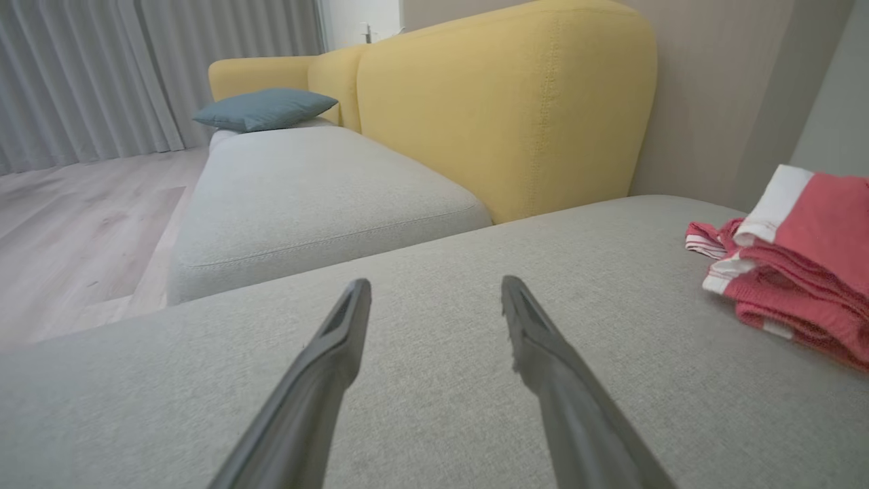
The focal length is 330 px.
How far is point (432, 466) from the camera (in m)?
0.169
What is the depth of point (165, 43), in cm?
257.2
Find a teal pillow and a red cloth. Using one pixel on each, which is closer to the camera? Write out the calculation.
Teal pillow: at (275, 107), depth ≈ 140.2 cm
Red cloth: at (789, 252), depth ≈ 21.6 cm
Depths: 21.6 < 140.2
Answer: red cloth
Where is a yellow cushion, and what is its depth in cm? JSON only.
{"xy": [505, 94], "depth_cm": 59.4}
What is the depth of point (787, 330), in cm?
24.1
